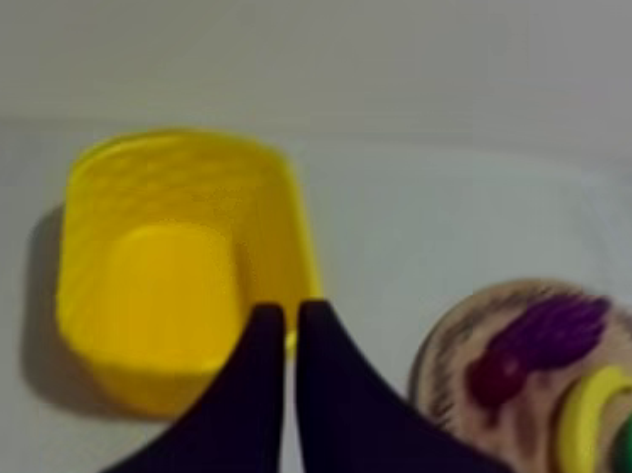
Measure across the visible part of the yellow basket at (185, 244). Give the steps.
Real size ≈ 19.7 cm
Edges: (57, 295), (309, 242)
Size in the image = √((309 − 57)² + (295 − 242)²) = 258 px
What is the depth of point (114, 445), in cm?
48.3
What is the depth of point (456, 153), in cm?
80.2
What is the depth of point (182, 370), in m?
0.416
